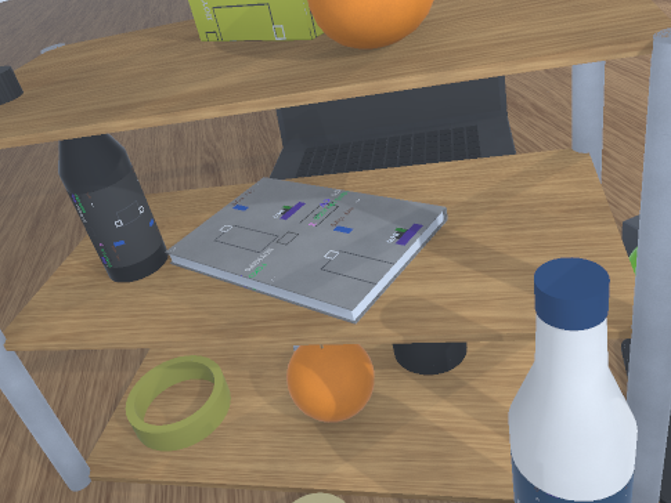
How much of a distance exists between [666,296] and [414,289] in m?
0.142

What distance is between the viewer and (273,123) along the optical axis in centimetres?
113.3

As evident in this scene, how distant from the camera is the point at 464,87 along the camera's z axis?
3.035ft

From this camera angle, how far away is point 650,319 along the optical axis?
12.55 inches

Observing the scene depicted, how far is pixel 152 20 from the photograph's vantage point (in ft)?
7.506

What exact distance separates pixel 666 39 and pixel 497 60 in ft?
0.206

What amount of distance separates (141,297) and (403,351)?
0.753ft

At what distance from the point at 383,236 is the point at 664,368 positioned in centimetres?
18.4

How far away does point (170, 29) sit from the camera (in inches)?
18.68

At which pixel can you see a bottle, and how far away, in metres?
[111, 206], 0.437 metres

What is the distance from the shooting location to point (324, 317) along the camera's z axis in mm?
393

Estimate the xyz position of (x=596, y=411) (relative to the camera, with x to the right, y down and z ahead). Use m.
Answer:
(0.119, 0.073, 0.293)

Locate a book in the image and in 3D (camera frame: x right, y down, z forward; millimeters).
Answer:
[310,245], at (-19, -5, 443)

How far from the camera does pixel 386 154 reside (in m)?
0.905

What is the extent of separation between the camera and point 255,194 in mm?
528

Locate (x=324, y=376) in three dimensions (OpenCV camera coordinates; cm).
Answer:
(-1.0, 9.8, 48.4)
